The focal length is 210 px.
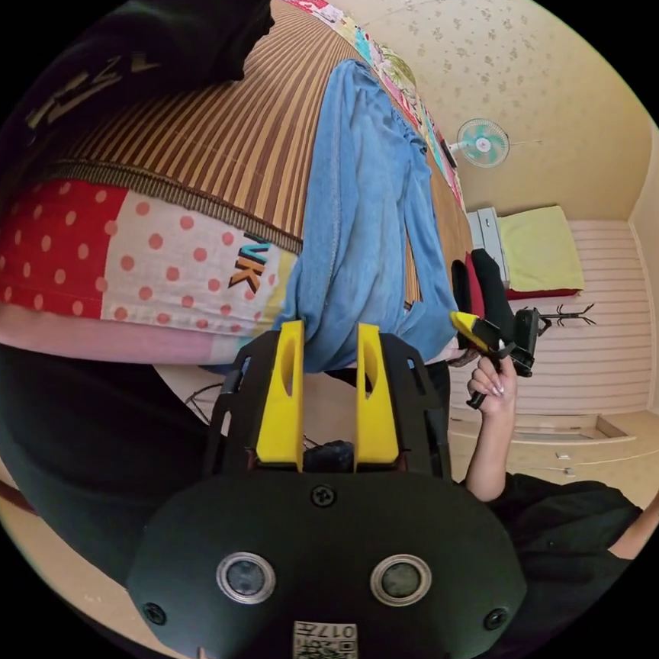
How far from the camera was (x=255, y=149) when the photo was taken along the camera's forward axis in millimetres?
153

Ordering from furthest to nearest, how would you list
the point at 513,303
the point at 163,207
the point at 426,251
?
the point at 513,303
the point at 426,251
the point at 163,207

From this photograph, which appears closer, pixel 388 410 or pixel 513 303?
pixel 388 410

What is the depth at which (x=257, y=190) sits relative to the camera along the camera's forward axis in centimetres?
15.9

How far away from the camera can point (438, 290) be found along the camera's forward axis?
499mm

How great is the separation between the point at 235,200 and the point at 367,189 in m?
0.21

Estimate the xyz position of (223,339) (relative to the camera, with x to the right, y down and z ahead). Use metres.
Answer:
(-0.097, 0.009, 0.182)

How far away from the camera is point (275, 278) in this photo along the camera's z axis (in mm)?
192

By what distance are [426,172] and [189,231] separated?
2.120 feet

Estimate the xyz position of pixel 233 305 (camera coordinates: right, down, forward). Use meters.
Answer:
(-0.083, -0.021, 0.174)

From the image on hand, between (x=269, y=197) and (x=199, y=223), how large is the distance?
7.1 cm

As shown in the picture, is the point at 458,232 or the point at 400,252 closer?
the point at 400,252

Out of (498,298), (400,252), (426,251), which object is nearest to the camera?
(400,252)

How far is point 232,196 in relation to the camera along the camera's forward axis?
0.469 feet

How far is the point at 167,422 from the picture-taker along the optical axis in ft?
0.53

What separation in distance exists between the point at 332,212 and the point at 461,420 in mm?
2959

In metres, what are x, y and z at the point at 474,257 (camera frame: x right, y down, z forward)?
(0.596, -0.297, 0.736)

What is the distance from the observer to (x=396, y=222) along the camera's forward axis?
31.8 centimetres

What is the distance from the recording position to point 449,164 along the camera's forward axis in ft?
3.74

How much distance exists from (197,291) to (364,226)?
215 millimetres

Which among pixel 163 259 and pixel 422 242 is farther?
pixel 422 242

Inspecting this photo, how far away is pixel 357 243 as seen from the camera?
0.25 metres

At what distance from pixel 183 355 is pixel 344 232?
19.7cm
